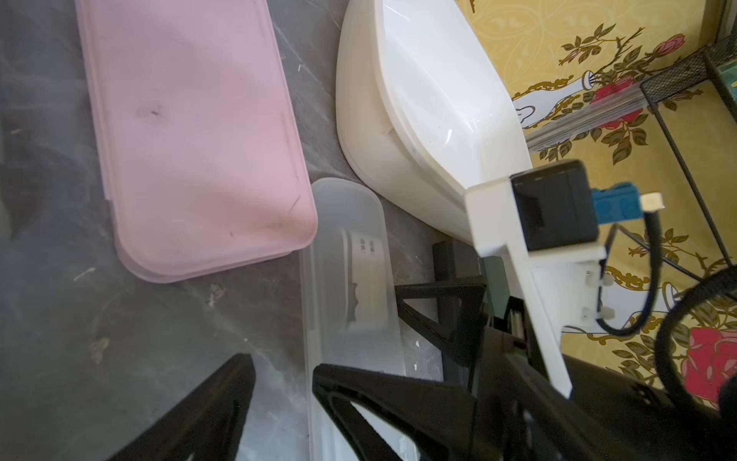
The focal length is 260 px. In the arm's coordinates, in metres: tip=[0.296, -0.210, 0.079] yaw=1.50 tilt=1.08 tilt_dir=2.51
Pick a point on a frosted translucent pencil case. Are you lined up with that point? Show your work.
Frosted translucent pencil case: pixel (351, 247)
Going straight down, the gripper lands at: (273, 357)
Offset right in the picture ≈ 0.055 m
Offset up in the picture ≈ 0.072 m
Picture right, in the arm's axes = (cos(yaw), sin(yaw)) = (cos(1.50), sin(1.50)) = (0.071, 0.997)
Picture up, in the arm's axes = (-sin(yaw), cos(yaw)) = (-0.997, 0.071)
Move = offset right × picture right + offset up × picture up = 0.055 × (0.071, 0.997) + 0.072 × (-0.997, 0.071) = (-0.068, 0.060) m
Goal = tip + move = (0.296, -0.210) + (-0.068, 0.060) = (0.228, -0.150) m
Distance to move = √((-0.068)² + 0.060²) = 0.091 m
Lined up (within 0.02 m)? 0.091 ≥ 0.02, so no
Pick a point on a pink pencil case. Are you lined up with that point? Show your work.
Pink pencil case: pixel (191, 131)
Going straight down, the gripper lands at: (273, 357)
Offset right in the picture ≈ -0.066 m
Offset up in the picture ≈ 0.099 m
Picture right, in the arm's axes = (cos(yaw), sin(yaw)) = (cos(1.50), sin(1.50)) = (0.071, 0.997)
Picture up, in the arm's axes = (-sin(yaw), cos(yaw)) = (-0.997, 0.071)
Move = offset right × picture right + offset up × picture up = -0.066 × (0.071, 0.997) + 0.099 × (-0.997, 0.071) = (-0.103, -0.059) m
Goal = tip + move = (0.296, -0.210) + (-0.103, -0.059) = (0.193, -0.269) m
Distance to move = √((-0.103)² + (-0.059)²) = 0.119 m
Lined up (within 0.02 m)? 0.119 ≥ 0.02, so no
